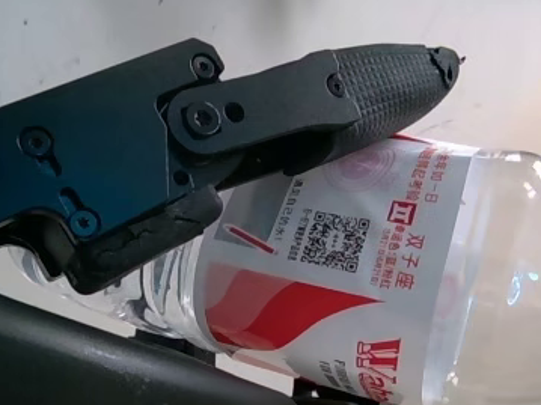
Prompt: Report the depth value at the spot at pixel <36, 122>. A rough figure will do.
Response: ~8 centimeters

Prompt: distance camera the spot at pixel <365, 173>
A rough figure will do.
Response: ~11 centimeters

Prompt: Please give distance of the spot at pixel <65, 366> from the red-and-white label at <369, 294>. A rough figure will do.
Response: ~5 centimeters

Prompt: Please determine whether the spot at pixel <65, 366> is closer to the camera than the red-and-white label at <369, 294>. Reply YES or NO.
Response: YES

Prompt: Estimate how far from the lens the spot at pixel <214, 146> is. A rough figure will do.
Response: ~8 centimeters

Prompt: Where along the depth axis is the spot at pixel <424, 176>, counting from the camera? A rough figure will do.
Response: ~10 centimeters

